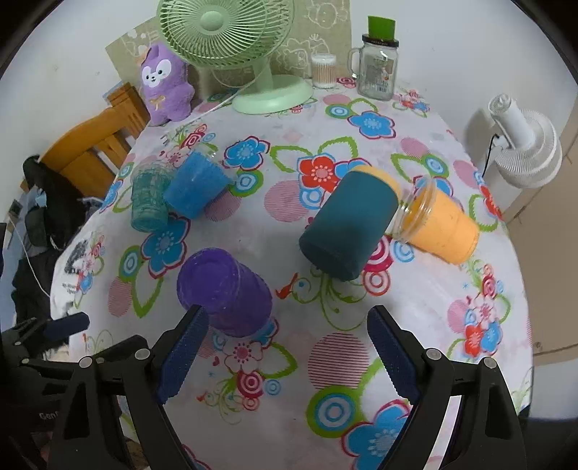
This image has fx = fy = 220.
The range from the camera to the spot at pixel (400,269) is 21.3 cm.
Along the camera's viewing axis, the spot at pixel (120,132) is 48.8 cm out.
The range from the camera to the spot at pixel (117,317) is 23.0 cm.
distance from the spot at pixel (120,132) to the spot at pixel (398,189) is roughly 77.0 cm
The spot at pixel (117,317) and the spot at pixel (168,252) are 12.4 cm apart.
Relative to the camera, the spot at pixel (398,189) sits at a depth of 20.2 cm.
The distance from the camera to the spot at pixel (425,141) is 29.3 cm.
The distance from the camera to the spot at pixel (334,62) is 34.2 cm.
